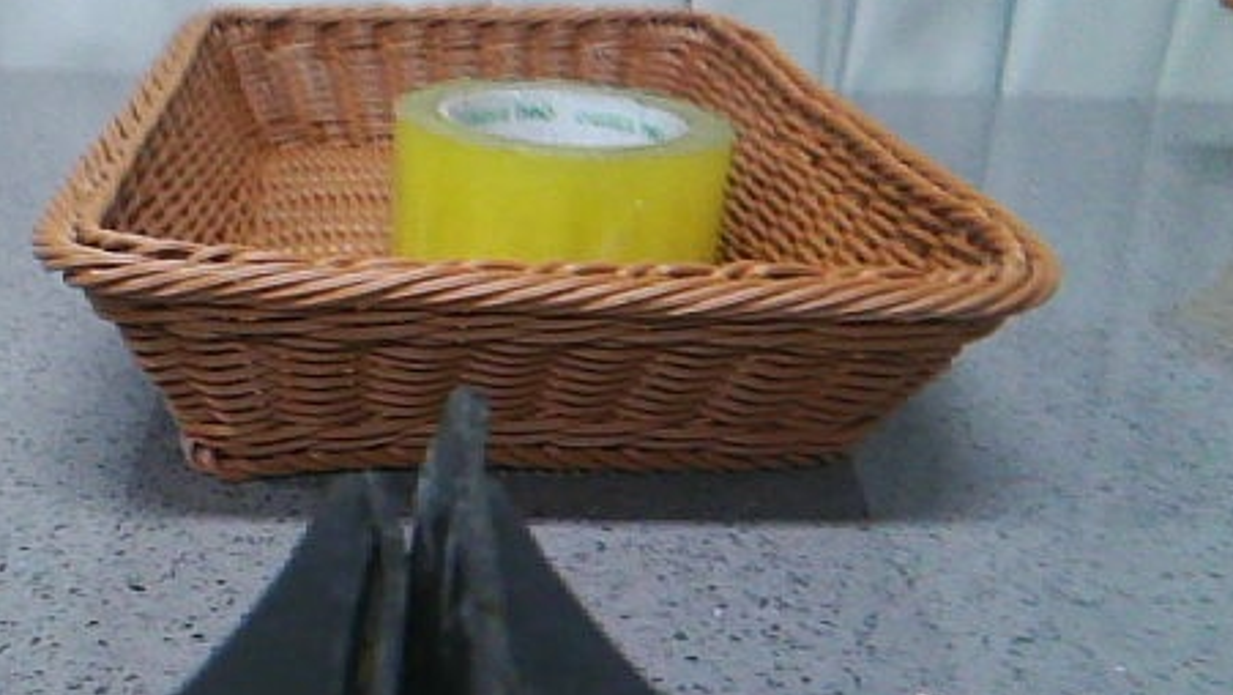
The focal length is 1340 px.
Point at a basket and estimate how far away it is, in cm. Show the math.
Position in the image: (375, 362)
Edge pixels: (34, 248), (1023, 227)
Size in the image = sqrt((1023 - 34)^2 + (248 - 227)^2) = 989 px
Actual size ≈ 24.0 cm
Depth = focal length * actual size / size in the image = 1340 * 24.0 / 989 = 32.5 cm
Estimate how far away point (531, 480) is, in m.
0.343
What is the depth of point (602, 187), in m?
0.391
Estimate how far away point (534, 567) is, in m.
0.099
